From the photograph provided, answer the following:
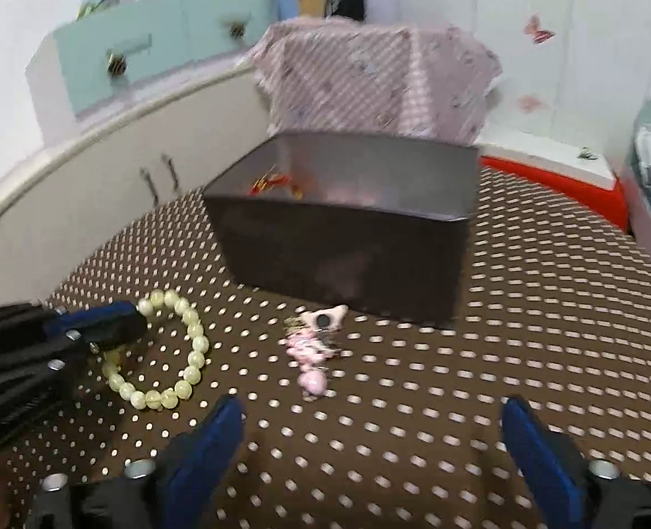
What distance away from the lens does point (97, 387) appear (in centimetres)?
17.1

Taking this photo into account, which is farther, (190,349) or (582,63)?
(582,63)

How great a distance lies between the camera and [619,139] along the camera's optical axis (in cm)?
101.0

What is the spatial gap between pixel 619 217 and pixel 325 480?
1.377m

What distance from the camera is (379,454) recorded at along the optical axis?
0.127m

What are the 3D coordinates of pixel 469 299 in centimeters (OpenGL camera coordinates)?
(8.3, -1.9, -18.6)

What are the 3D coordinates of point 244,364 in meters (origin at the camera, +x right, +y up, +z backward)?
(-0.044, -0.051, -0.173)

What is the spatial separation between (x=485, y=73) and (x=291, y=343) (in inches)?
52.02

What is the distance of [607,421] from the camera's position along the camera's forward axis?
0.366 ft

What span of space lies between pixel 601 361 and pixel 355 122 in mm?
906

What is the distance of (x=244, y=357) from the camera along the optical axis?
17.7 cm

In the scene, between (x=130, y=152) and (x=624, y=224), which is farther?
(x=624, y=224)

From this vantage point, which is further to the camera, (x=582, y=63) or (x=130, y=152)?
(x=582, y=63)

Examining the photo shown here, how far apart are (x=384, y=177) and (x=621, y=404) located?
20.4 cm

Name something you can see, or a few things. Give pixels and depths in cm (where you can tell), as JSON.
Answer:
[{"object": "pale green bead bracelet", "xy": [198, 343]}, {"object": "dark open box", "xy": [350, 253], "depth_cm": 16.5}]

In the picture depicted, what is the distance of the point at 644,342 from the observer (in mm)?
137

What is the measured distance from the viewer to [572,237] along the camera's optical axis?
215mm

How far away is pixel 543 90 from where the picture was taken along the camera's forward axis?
1.119 meters
